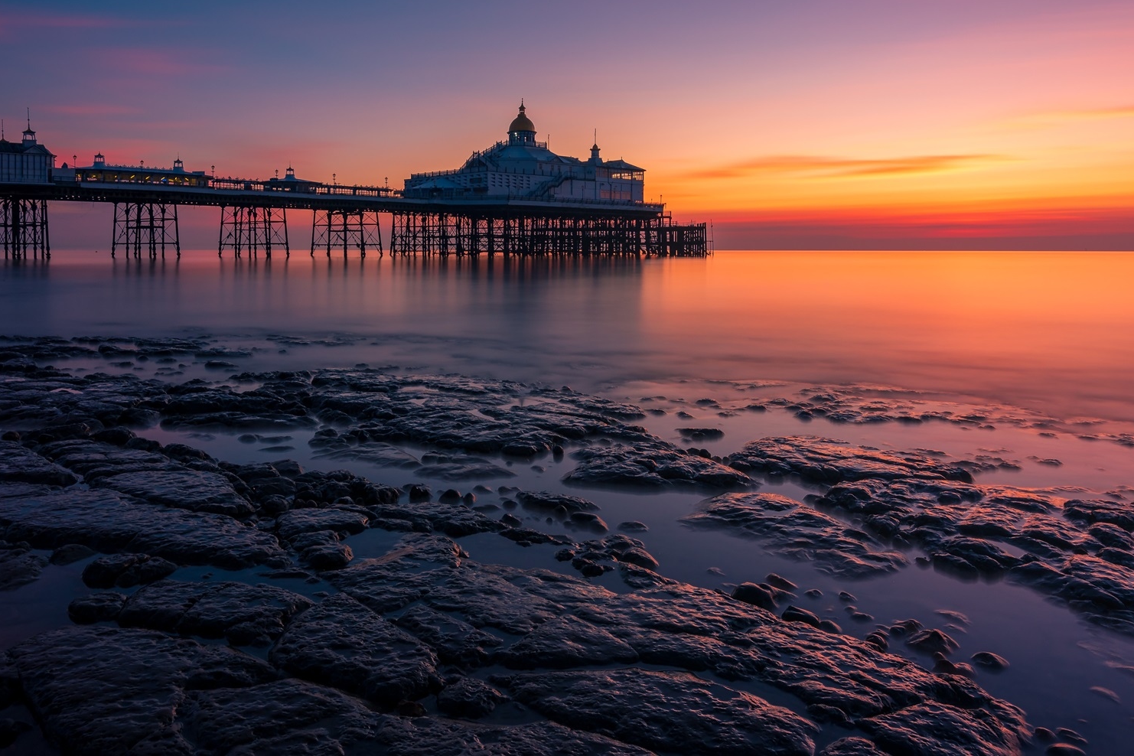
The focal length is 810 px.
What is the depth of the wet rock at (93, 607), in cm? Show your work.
Edges: (67, 612), (125, 603)
Physical span ≈ 33.7 cm
Apparent span = √((125 − 67)² + (612 − 603)²) = 59 px
Depth = focal length × physical span / apparent span = 810 × 33.7 / 59 = 462.7 cm
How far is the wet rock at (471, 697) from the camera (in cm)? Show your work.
Edges: (438, 693), (505, 699)
Physical span ≈ 32.1 cm
Apparent span = √((505 − 438)² + (699 − 693)²) = 67 px
Depth = focal length × physical span / apparent span = 810 × 32.1 / 67 = 388.1 cm
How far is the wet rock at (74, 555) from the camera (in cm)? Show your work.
Edges: (49, 562), (91, 548)
Physical span ≈ 30.0 cm
Apparent span = √((91 − 49)² + (562 − 548)²) = 44 px
Depth = focal length × physical span / apparent span = 810 × 30.0 / 44 = 552.3 cm
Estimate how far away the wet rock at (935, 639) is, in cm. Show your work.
Edges: (906, 640), (958, 644)
Physical span ≈ 29.5 cm
Apparent span = √((958 − 906)² + (644 − 640)²) = 52 px
Depth = focal length × physical span / apparent span = 810 × 29.5 / 52 = 459.5 cm
